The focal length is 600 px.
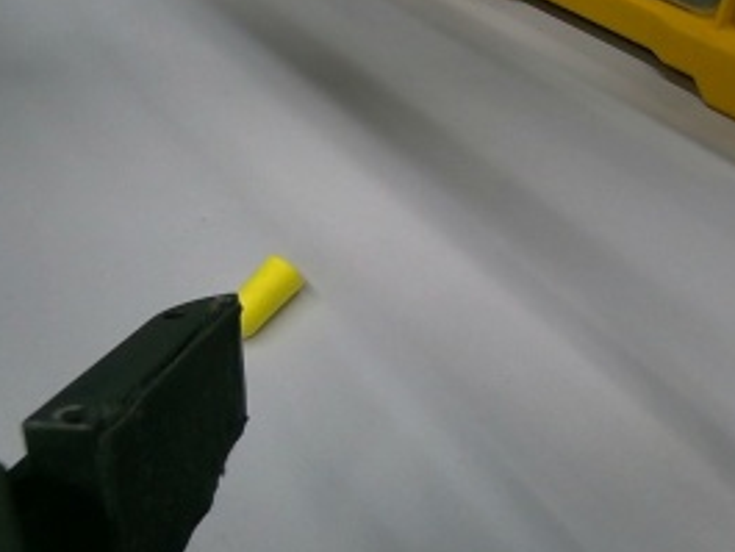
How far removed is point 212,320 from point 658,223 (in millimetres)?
159

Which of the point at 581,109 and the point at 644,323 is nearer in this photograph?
the point at 644,323

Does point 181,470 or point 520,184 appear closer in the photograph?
point 181,470

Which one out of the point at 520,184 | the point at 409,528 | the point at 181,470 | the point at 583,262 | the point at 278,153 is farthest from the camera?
the point at 278,153

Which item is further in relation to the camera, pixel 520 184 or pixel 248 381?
pixel 520 184

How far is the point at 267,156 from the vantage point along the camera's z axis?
0.227 metres

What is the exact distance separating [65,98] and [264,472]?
193 millimetres

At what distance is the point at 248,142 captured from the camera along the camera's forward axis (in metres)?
0.233

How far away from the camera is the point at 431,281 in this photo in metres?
0.182

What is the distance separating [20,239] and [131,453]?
172 millimetres

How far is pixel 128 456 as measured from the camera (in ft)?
0.211

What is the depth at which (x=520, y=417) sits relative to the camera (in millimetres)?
151

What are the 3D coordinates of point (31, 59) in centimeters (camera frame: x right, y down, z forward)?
(-14.8, -9.6, 28.4)

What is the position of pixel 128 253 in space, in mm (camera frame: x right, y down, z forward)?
(-75, -7, 201)

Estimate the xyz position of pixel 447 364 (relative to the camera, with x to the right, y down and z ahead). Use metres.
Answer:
(0.022, 0.024, 0.163)

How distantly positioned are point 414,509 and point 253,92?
18.3 centimetres

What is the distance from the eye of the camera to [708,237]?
18.3cm

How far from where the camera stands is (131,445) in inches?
2.55

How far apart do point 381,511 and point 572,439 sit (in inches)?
1.97

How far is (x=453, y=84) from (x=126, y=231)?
0.138 metres

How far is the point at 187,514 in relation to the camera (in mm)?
75

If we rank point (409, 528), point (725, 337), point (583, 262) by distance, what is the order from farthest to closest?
point (583, 262)
point (725, 337)
point (409, 528)

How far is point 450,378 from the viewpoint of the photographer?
0.525 ft
